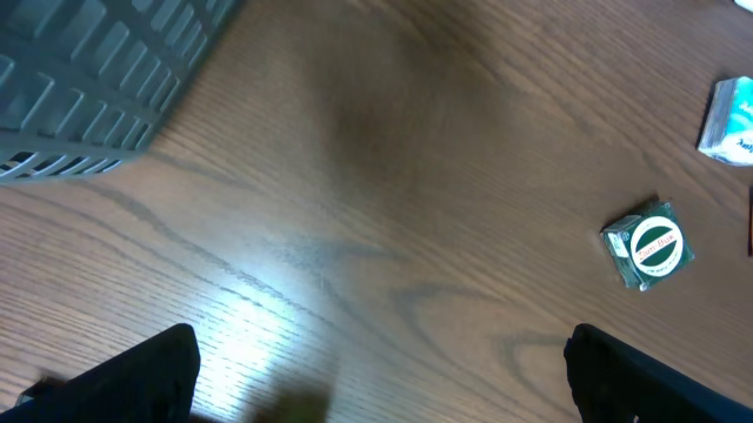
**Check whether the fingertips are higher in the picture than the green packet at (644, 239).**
no

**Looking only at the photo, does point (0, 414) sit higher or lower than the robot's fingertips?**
lower

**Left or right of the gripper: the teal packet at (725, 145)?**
right

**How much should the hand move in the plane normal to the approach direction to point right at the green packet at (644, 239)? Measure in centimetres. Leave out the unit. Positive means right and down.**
[24.5, 10.4]

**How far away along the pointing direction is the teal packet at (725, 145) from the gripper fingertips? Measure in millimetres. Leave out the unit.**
279

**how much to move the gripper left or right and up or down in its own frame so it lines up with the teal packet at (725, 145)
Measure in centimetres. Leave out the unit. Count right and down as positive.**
[32.7, 2.8]

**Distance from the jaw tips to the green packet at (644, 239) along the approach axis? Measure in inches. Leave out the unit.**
9.2

